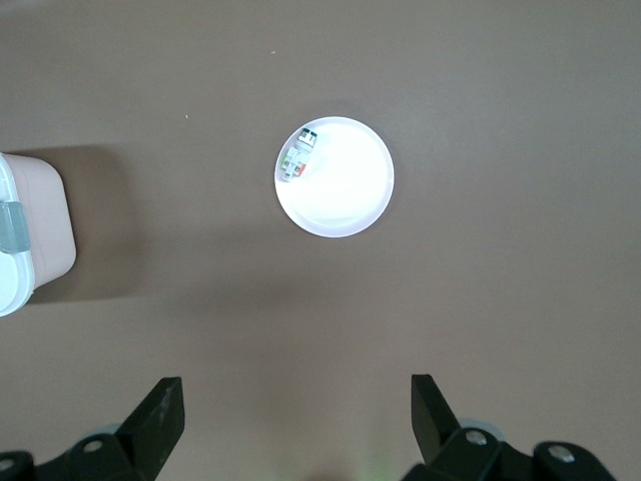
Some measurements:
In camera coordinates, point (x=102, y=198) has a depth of six hundred thirty-seven millimetres.
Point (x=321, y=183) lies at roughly six hundred sixteen millimetres from the camera.
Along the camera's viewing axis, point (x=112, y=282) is six hundred sixty-one millimetres out.
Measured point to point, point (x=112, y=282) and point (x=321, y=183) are three hundred ninety-five millimetres apart.
